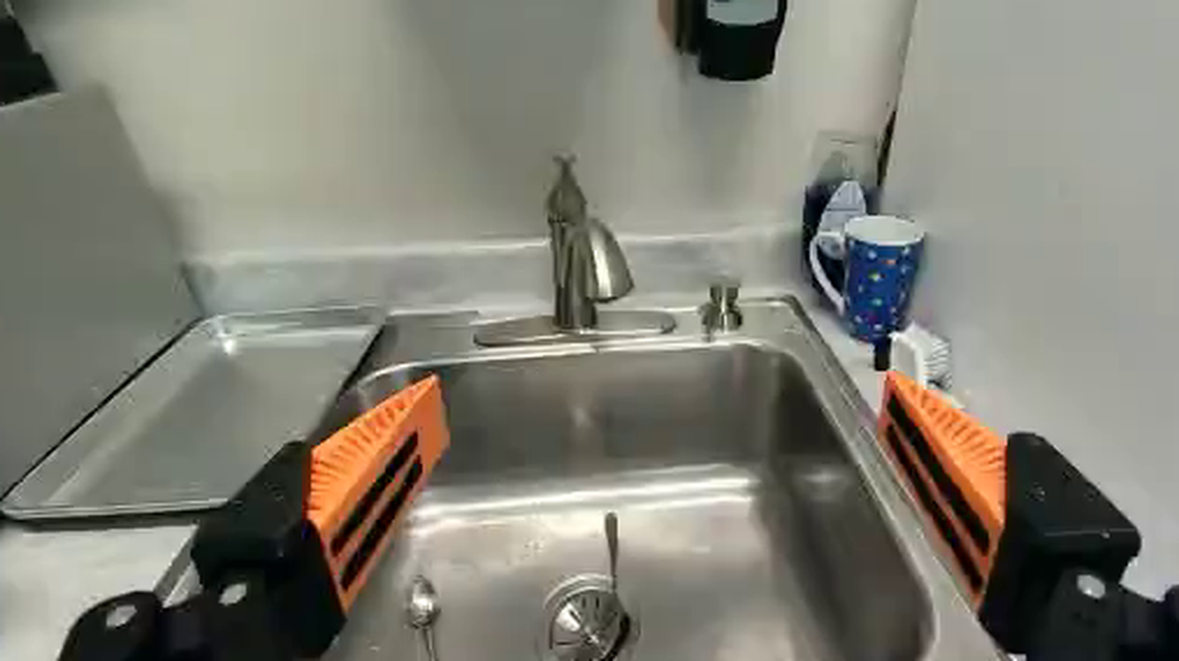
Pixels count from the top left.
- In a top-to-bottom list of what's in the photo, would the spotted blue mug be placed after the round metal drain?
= no
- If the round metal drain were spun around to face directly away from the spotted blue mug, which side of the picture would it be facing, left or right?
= left
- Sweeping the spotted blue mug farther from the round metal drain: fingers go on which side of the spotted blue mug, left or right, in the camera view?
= left
